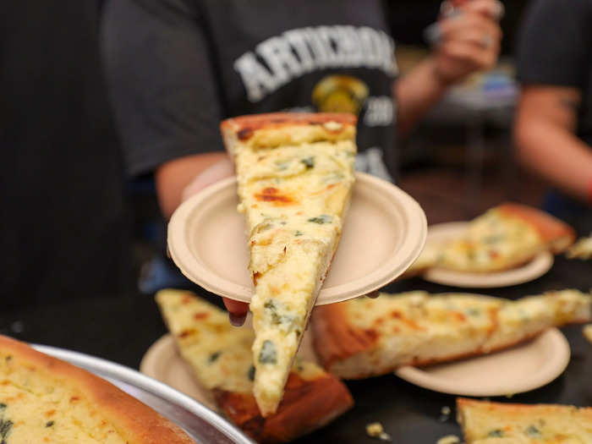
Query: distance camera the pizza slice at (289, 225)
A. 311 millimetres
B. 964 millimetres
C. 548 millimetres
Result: C
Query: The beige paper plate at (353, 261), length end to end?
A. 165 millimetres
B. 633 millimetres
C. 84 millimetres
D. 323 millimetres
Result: A
